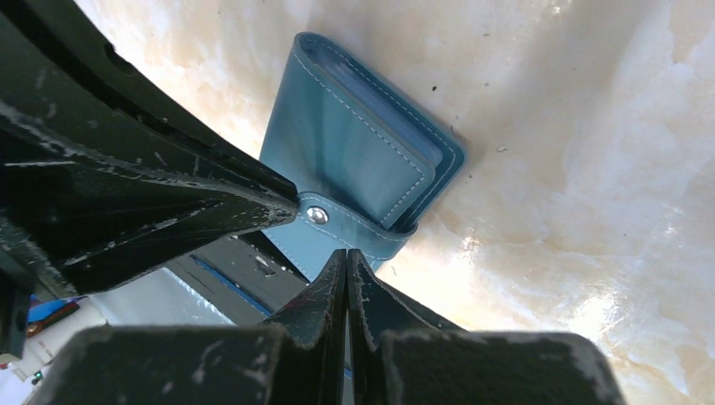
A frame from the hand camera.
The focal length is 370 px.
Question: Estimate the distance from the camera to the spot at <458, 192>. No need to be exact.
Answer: 14 cm

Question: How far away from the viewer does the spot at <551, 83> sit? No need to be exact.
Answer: 11 cm

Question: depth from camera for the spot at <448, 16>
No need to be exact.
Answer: 11 cm

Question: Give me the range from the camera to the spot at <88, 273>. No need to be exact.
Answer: 12 cm

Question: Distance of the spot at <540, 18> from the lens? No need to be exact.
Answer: 10 cm

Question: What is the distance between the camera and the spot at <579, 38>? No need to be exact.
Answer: 10 cm

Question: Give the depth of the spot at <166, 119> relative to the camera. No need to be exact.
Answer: 11 cm

